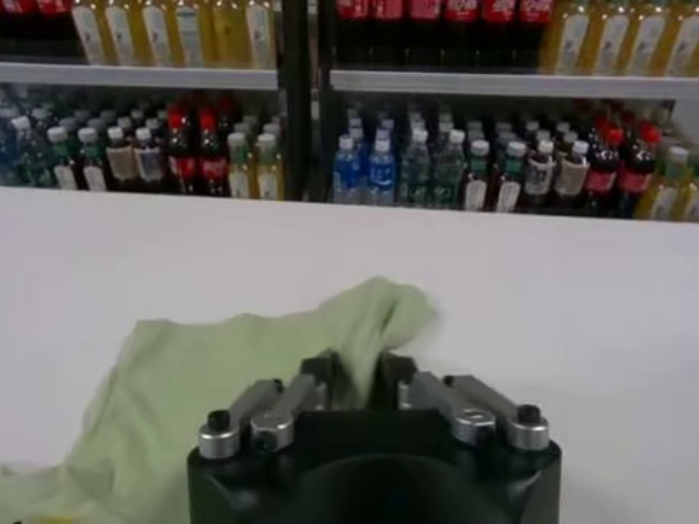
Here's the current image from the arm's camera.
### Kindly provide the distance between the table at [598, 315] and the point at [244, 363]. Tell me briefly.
Around 34.0 centimeters, point to point.

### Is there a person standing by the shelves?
No, nobody is visible in the photo.

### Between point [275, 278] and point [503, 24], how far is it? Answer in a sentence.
I get 71.2 centimeters.

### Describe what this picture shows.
A robot gripper is holding a piece of light green cloth over a white surface, with shelves of bottled drinks in the background.

